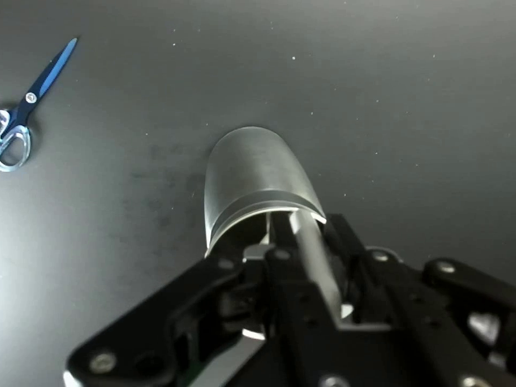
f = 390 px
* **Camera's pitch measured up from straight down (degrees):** 19 deg
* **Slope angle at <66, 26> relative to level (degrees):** 0 deg
